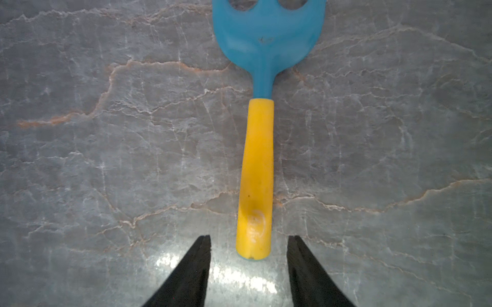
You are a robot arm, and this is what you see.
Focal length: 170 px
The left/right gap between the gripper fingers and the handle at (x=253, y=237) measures 0.4cm to the right.
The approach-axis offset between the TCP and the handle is 1.4cm.
